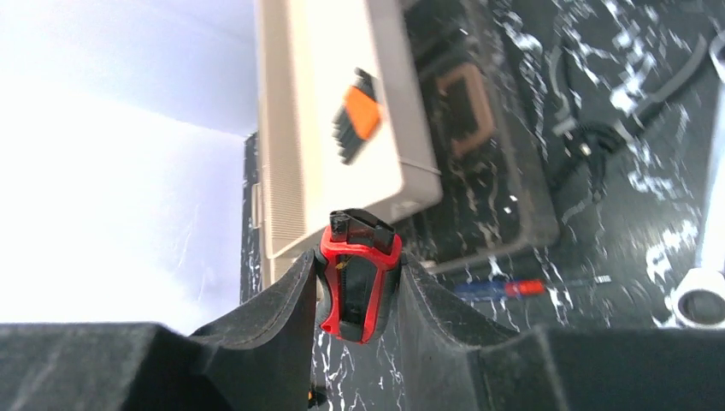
**Question:** Could you estimate how far pixel column 128, row 234 is from the camera?
1) 19.2 centimetres
2) 9.2 centimetres
3) 82.8 centimetres
4) 39.8 centimetres
**Answer:** 3)

**Question:** For this image, determine the depth of pixel column 196, row 152.
1) 96.5 centimetres
2) 51.3 centimetres
3) 181.4 centimetres
**Answer:** 1)

**Question:** From where this photo was taken, how far away is pixel column 406, row 83?
1) 27.6 centimetres
2) 56.4 centimetres
3) 6.6 centimetres
4) 13.5 centimetres
**Answer:** 1)

**Question:** need distance pixel column 268, row 139 to pixel column 56, row 185
1) 65.7 centimetres
2) 20.3 centimetres
3) 118.2 centimetres
4) 36.5 centimetres
**Answer:** 1)

**Question:** What is the range offset of pixel column 56, row 185 behind pixel column 646, row 28?
1) 75.0 centimetres
2) 24.0 centimetres
3) 42.4 centimetres
4) 132.7 centimetres
**Answer:** 3)

**Question:** How much distance lies between pixel column 406, row 83 and pixel column 646, row 28, point to point?
1) 142.8 centimetres
2) 44.3 centimetres
3) 79.6 centimetres
4) 24.7 centimetres
**Answer:** 4)

**Question:** What is the distance between the camera and pixel column 692, row 167?
1) 104.9 centimetres
2) 56.0 centimetres
3) 29.9 centimetres
4) 196.4 centimetres
**Answer:** 3)

**Question:** how far away is pixel column 196, row 152 from pixel column 128, row 234
1) 26.2 centimetres
2) 54.6 centimetres
**Answer:** 1)

